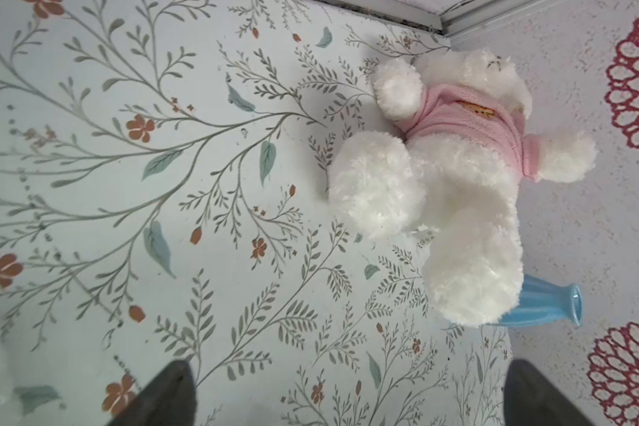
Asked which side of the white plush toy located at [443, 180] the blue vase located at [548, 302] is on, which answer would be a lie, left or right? left
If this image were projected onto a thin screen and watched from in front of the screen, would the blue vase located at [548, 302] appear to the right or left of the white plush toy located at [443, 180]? right
